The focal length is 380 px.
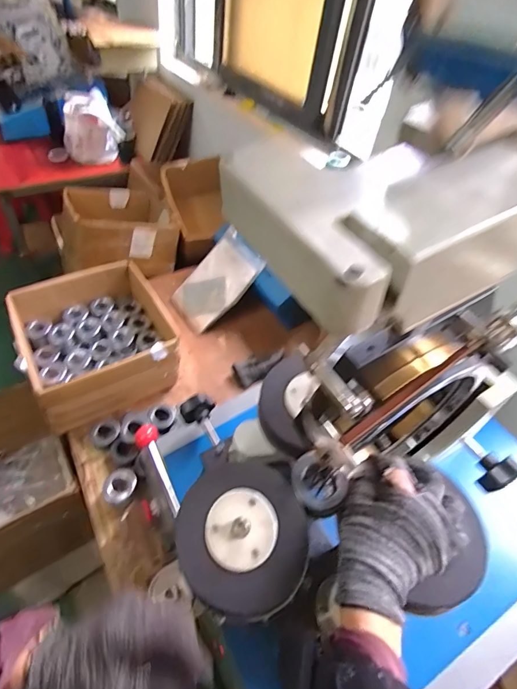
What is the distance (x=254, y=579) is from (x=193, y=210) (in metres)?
1.354

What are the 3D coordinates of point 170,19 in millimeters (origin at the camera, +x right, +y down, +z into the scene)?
(-378, -1394, 1469)

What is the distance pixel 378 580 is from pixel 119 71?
6.818ft

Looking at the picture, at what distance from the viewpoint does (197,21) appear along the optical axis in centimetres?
160.1

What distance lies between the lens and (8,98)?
5.587 ft

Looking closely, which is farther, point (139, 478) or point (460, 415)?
point (139, 478)

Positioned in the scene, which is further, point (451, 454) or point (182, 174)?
point (182, 174)

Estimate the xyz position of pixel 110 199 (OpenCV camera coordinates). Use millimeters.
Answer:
(-515, -510, 1243)

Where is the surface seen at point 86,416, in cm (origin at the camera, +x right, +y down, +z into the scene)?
(-38.7, 15.3, 84.8)

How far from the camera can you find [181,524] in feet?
1.357

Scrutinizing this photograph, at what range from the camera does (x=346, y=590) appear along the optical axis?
1.086ft

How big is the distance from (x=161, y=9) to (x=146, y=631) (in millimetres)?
2006

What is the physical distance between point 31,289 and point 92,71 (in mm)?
1406

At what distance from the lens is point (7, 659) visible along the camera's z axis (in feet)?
1.015

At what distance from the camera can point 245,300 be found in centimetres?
109.2

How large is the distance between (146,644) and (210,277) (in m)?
0.939

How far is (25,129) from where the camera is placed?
5.156ft

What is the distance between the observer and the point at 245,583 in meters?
0.385

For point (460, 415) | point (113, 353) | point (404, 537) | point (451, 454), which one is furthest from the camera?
point (113, 353)

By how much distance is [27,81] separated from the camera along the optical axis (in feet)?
5.308

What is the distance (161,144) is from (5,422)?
1.291 meters

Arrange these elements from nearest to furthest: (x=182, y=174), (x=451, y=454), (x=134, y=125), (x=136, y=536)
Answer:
(x=451, y=454), (x=136, y=536), (x=182, y=174), (x=134, y=125)

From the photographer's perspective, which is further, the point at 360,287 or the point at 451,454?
the point at 451,454
